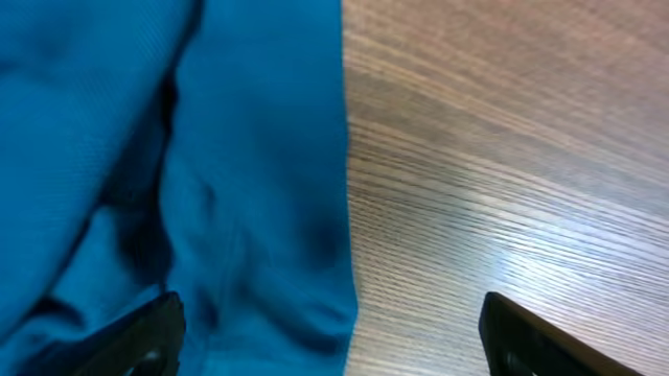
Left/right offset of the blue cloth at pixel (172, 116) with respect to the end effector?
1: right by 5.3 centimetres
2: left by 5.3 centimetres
2
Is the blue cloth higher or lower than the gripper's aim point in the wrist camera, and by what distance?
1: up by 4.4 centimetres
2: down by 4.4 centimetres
1
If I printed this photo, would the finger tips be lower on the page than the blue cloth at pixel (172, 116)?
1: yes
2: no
1
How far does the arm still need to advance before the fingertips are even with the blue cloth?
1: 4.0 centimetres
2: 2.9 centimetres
1
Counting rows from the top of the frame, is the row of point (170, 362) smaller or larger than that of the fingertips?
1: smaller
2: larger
2
